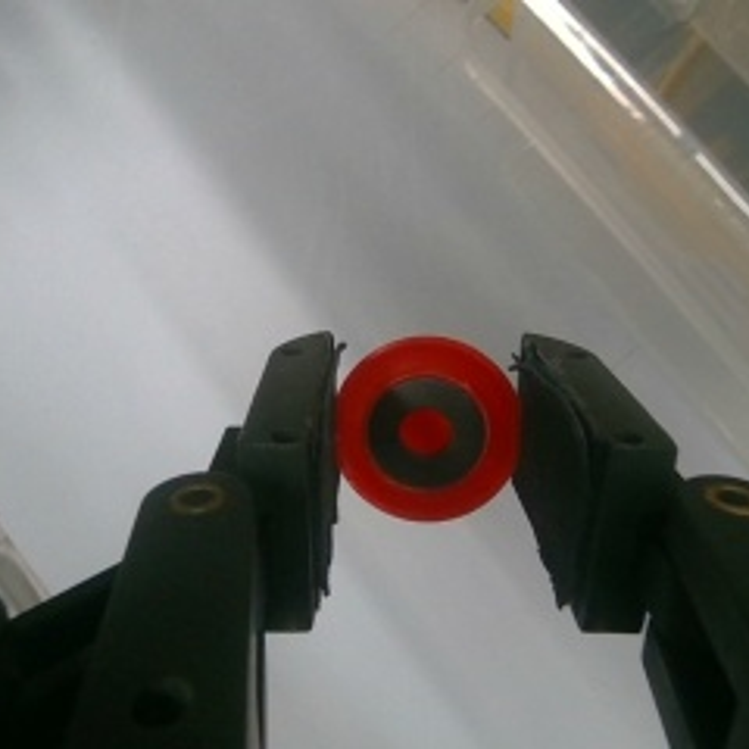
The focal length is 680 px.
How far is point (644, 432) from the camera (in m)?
0.078
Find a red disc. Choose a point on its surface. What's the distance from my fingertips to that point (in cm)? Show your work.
Where the fingertips would meet: pixel (426, 426), depth ≈ 11.2 cm
Red disc: pixel (422, 357), depth ≈ 8.8 cm
Forward = object depth - fingertip depth = 8.8 - 11.2 = -2.4 cm
Right of the fingertips ≈ -0.2 cm
Down from the fingertips ≈ -1.1 cm
Distance = √(forward² + right² + down²) = √((-2.4)² + (-0.2)² + (-1.1)²) = 2.6 cm
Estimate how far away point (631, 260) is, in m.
0.288
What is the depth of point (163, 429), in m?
0.291
